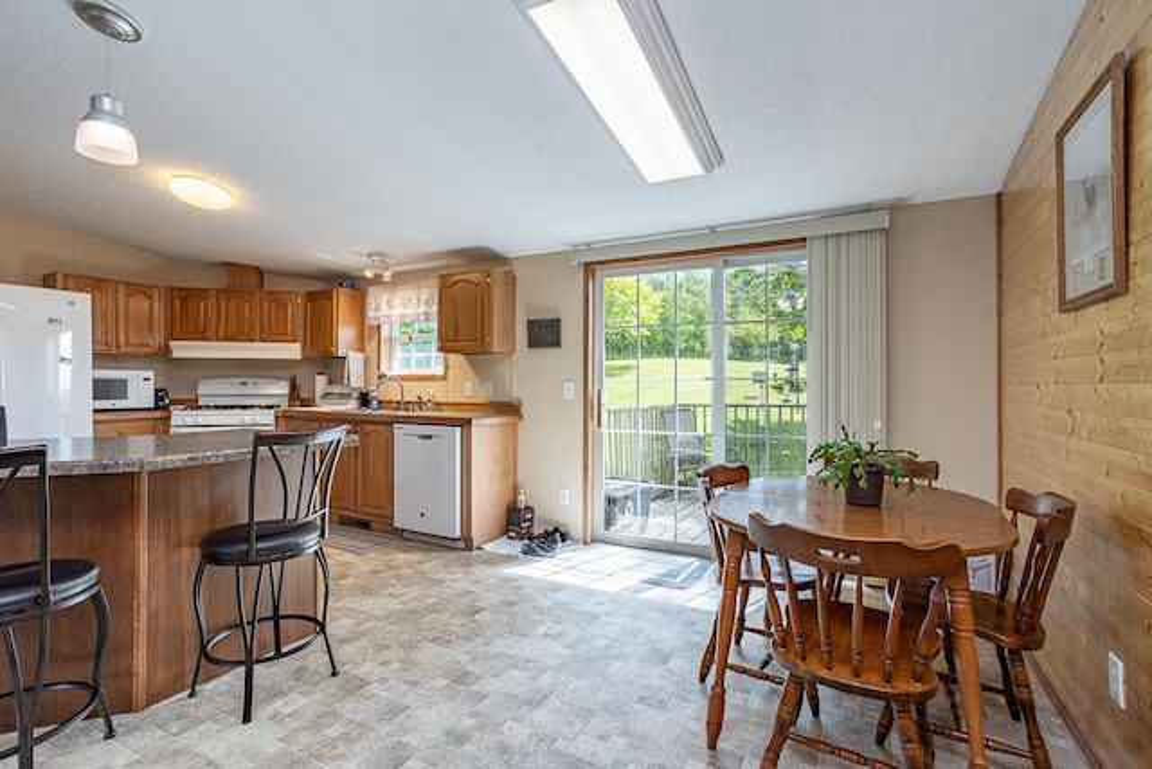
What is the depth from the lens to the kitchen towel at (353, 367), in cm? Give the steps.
Edges: (354, 351), (354, 388)
True size parallel to the image plane: about 35.4 cm
Size in the image = 388 - 351 = 37 px
Focal length: about 520 px
Distance = focal length * true size / size in the image = 520 * 35.4 / 37 = 497.5 cm
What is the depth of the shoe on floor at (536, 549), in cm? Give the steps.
Edges: (521, 547), (557, 550)
True size parallel to the image plane: about 25.9 cm
Size in the image = sqrt((557 - 521)^2 + (550 - 547)^2) = 36 px
Distance = focal length * true size / size in the image = 520 * 25.9 / 36 = 374.1 cm
